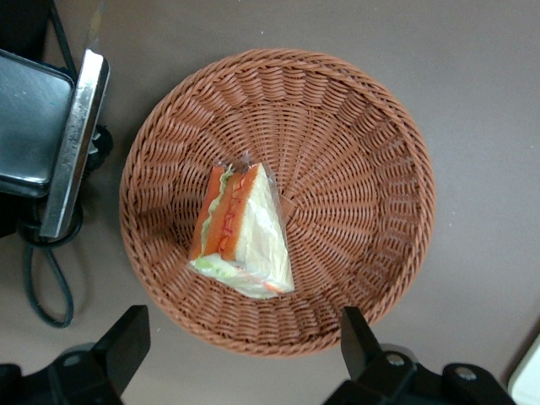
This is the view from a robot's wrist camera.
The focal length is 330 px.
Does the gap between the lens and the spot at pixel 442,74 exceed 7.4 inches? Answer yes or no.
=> yes
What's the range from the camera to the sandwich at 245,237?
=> about 9.6 inches
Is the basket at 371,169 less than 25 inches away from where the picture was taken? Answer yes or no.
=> yes
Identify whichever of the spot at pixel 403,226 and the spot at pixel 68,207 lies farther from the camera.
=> the spot at pixel 403,226
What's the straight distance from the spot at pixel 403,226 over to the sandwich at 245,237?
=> about 6.7 inches
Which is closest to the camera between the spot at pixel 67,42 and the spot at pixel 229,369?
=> the spot at pixel 67,42
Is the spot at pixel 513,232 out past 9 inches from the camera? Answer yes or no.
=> yes
